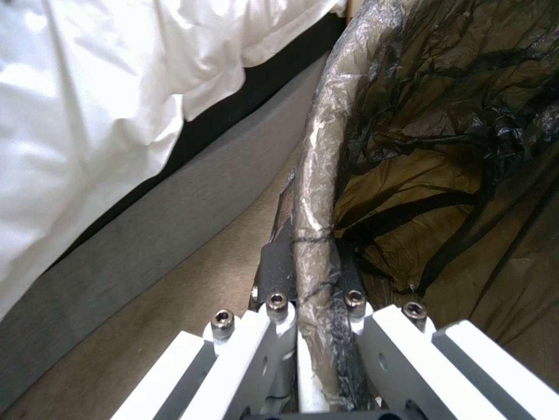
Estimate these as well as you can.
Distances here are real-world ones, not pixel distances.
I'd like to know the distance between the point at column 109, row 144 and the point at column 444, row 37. Just about 349 millimeters.
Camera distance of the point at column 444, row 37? Roughly 152 millimeters from the viewpoint.
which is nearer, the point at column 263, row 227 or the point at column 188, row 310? It's the point at column 188, row 310.
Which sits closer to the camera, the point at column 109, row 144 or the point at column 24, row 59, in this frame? The point at column 24, row 59 is nearer.
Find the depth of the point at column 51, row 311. Close to 468 millimeters.
